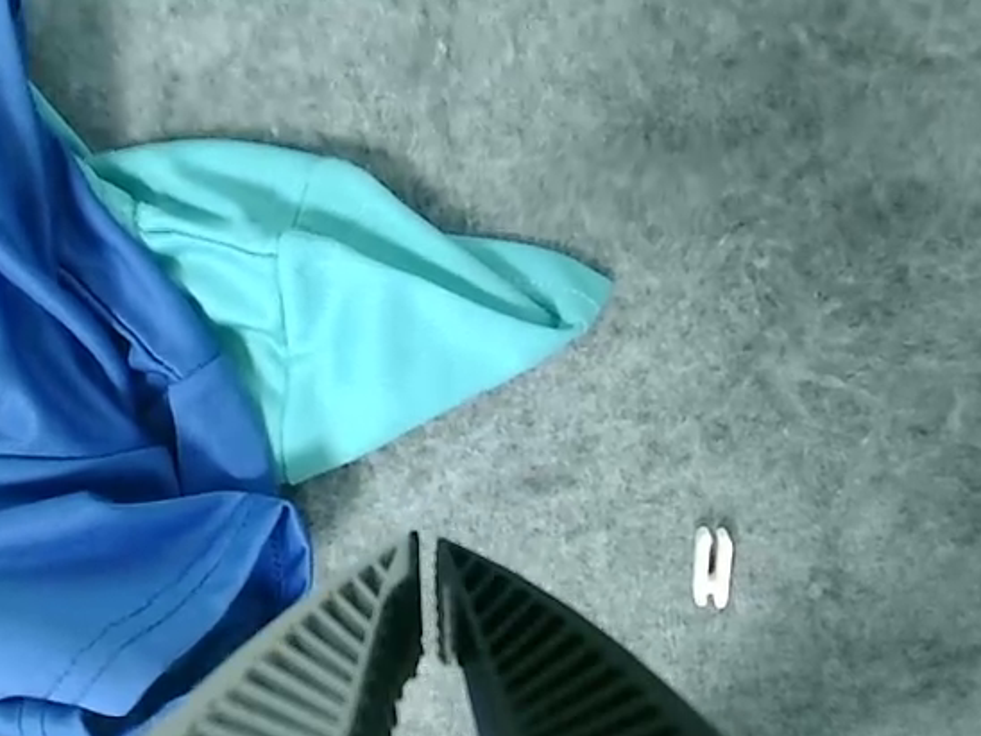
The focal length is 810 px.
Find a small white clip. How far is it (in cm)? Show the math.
Location: (715, 566)
Opposite edges: (710, 605), (715, 528)
Size in the image = sqrt((715 - 710)^2 + (605 - 528)^2) = 77 px
True size ≈ 2.4 cm
Depth = focal length * true size / size in the image = 810 * 2.4 / 77 = 25.2 cm
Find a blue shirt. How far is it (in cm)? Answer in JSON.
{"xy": [40, 466], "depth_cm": 19.3}
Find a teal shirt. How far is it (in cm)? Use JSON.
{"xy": [364, 323], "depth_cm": 21.0}
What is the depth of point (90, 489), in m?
0.199
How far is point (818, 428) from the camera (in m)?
0.226
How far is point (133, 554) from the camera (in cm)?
19.9
